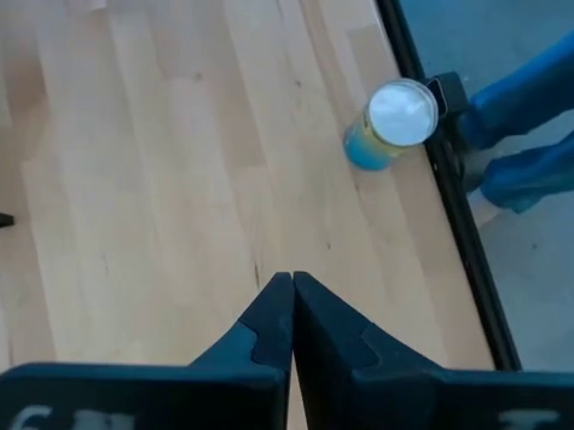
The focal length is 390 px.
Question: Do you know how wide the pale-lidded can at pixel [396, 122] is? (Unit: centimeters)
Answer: About 5.8 centimeters.

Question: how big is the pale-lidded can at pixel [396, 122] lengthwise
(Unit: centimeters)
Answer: About 11.1 centimeters.

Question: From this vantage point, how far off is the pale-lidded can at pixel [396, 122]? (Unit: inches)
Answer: About 14.5 inches.

